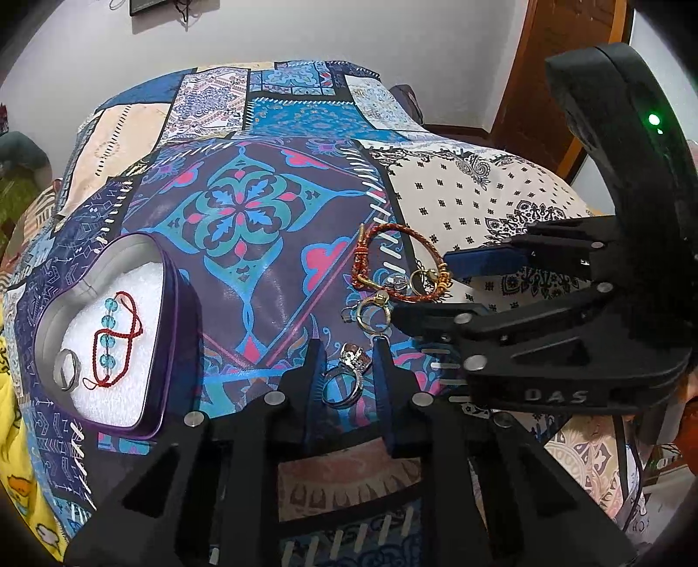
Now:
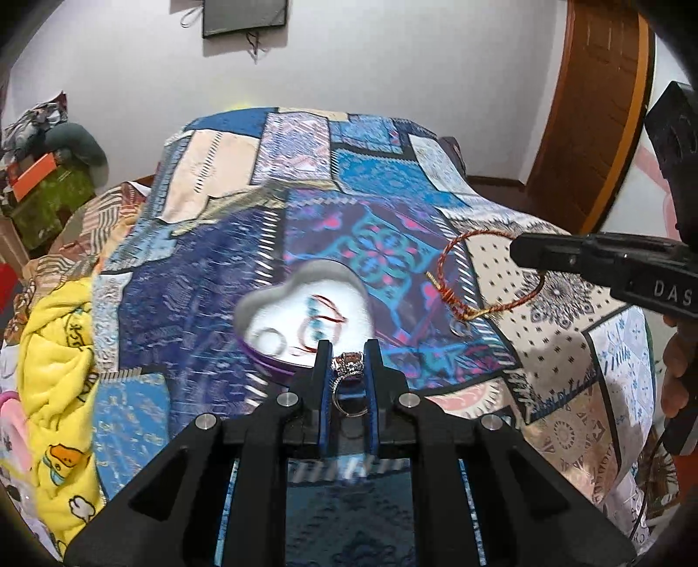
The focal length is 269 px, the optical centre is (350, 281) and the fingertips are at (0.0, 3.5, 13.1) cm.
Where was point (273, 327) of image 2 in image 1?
[70, 348]
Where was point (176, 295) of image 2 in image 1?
[32, 308]
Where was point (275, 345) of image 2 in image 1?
[70, 375]
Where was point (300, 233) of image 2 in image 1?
[143, 201]
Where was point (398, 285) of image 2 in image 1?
[259, 257]
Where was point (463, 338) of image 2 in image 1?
[374, 341]
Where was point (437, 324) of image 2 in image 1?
[325, 318]
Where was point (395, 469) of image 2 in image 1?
out of view
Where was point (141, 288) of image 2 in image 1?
[27, 301]
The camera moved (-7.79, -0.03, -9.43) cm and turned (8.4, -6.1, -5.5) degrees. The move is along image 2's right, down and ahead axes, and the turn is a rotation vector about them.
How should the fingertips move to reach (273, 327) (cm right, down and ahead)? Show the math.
Match in image 1: (70, 348)
Lens distortion: too large to triangulate
Depth by eye: about 17.6 cm
Right of the camera: about -5.3 cm
Down from the camera: about 3.2 cm
From the fingertips = (right, down, depth) - fingertips = (-5.3, 3.2, 17.6) - (0.0, 3.5, 13.1) = (-5.3, -0.3, 4.5) cm
Would closing now pinch that exact spot? no
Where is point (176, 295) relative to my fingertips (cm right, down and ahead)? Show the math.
Match in image 1: (32, 308)
Lens distortion: too large to triangulate
Depth by eye: about 20.6 cm
Right of the camera: about -15.7 cm
Down from the camera: about 1.3 cm
From the fingertips = (right, down, depth) - fingertips = (-15.7, 1.3, 20.6) - (0.0, 3.5, 13.1) = (-15.7, -2.2, 7.5) cm
Would closing now pinch that exact spot? no
